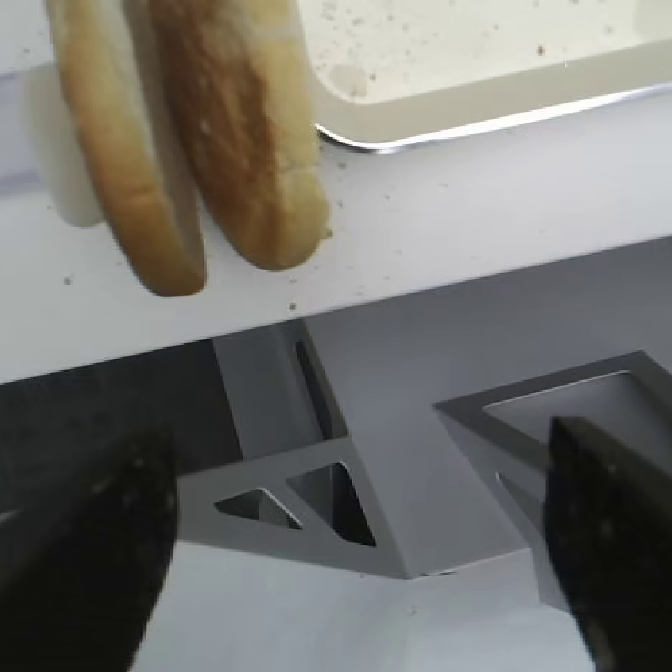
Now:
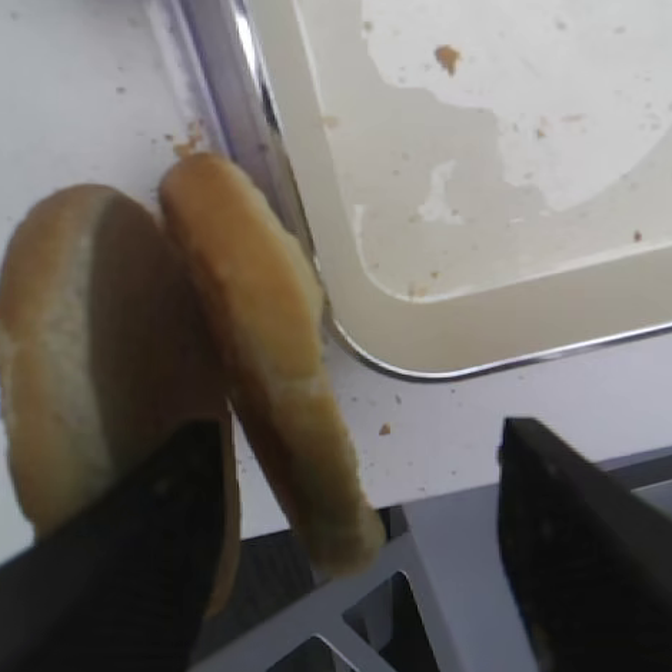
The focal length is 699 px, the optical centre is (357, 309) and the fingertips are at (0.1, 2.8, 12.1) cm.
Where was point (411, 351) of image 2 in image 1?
[355, 130]
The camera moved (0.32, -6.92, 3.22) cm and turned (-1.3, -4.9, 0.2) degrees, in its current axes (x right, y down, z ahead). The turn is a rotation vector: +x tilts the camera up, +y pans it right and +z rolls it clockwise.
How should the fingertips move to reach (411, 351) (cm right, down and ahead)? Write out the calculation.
Match in image 1: (355, 130)
Lens distortion: small
Without the rotation = (355, 130) rotated by (1.3, 4.9, -0.2) degrees = (414, 112)
Shift in y = 112 − 351 = -239 px
Pixels from centre = 112 − 309 = -197 px
Depth = (focal length × move down − pixels from centre × move ahead) ÷ shift = (699 × (-6.92) − (-197) × 3.22) ÷ (-239) = (-4837.08 − (-634.34)) ÷ (-239) = -4202.74 ÷ (-239) = 17.6 cm
Right of the camera = (x − centre x) × depth ÷ focal length = (411 − 357) × 17.6 ÷ 699 = 1.4 cm
Down from the camera = (y − centre y) × depth ÷ focal length = (351 − 309) × 17.6 ÷ 699 = 1.1 cm
Offset = (right, down, depth) − fingertips = (1.4, 1.1, 17.6) − (0.1, 2.8, 12.1) = (1.3, -1.7, 5.5) cm
Between the fingers? no
